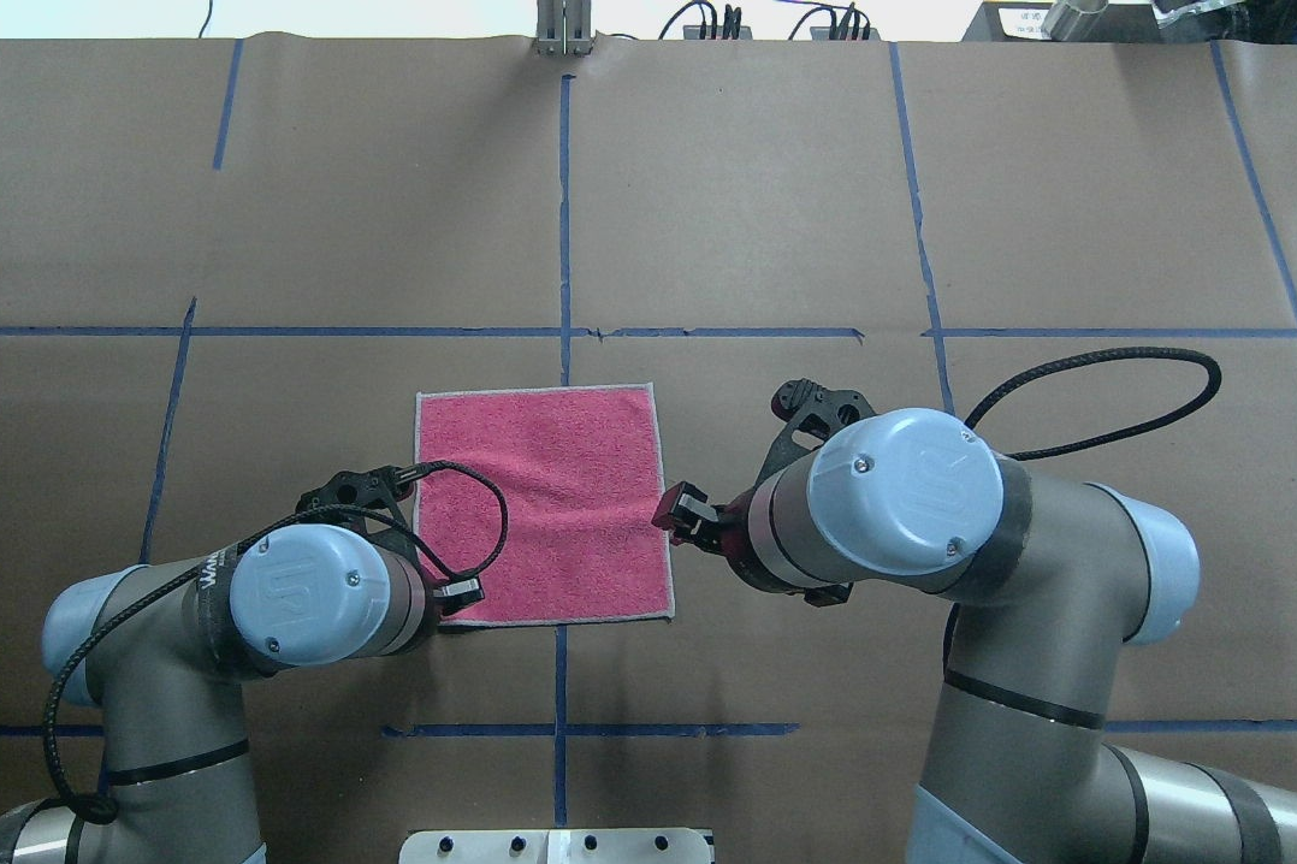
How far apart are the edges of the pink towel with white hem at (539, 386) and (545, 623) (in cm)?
24.0
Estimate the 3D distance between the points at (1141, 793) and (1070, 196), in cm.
78.1
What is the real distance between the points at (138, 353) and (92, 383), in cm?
5.4
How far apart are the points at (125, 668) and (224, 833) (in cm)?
10.7
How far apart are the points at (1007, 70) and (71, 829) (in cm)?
118.1
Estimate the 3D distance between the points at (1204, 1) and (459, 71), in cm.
103.8
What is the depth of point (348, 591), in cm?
45.2
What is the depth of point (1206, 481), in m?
0.84
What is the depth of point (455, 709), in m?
0.76
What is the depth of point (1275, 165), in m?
0.98
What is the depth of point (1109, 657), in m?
0.40
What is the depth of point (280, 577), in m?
0.45
